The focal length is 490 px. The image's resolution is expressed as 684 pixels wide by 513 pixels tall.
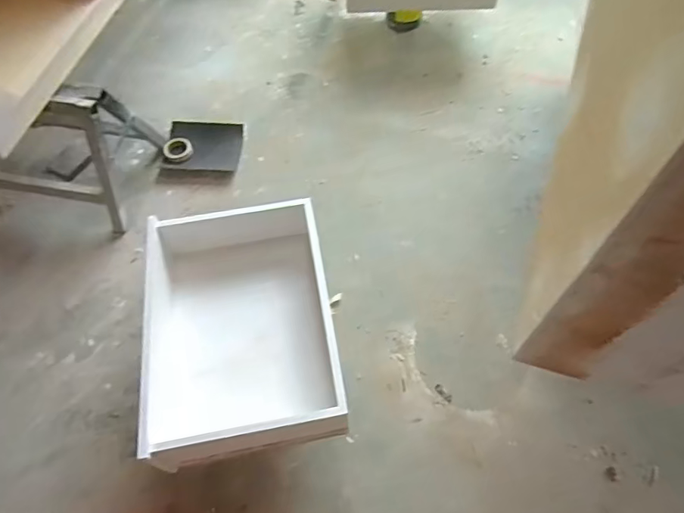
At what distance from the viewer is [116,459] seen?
1.311m

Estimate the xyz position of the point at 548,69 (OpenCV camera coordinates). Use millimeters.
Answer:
(861, -781, 2027)

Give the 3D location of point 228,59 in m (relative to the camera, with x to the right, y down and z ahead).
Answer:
(-0.480, -0.834, 2.093)

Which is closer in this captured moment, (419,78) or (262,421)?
(262,421)

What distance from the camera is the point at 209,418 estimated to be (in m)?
1.033

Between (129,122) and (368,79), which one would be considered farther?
(368,79)

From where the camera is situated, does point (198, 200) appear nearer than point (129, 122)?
No

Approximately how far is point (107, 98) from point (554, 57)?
1728 millimetres

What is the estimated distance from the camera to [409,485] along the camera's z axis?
1286 millimetres

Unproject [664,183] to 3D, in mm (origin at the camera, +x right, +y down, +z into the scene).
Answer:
(303, -69, 454)

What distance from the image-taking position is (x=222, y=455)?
1.103 m

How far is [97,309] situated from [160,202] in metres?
0.438

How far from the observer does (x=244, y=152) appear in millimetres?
1834

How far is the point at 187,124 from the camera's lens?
6.177ft

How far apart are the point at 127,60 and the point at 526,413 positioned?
1.997 meters

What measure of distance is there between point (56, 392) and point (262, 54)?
1.502 metres

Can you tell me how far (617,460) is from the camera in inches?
50.44

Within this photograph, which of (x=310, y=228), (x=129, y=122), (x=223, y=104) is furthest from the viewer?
(x=223, y=104)

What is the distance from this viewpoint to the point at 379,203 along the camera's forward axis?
1.677 metres

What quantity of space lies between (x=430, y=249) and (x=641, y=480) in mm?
863

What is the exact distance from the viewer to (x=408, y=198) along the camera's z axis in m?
1.645

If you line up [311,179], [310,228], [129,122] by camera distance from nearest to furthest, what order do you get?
[310,228], [129,122], [311,179]

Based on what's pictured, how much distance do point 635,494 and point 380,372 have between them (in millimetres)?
731
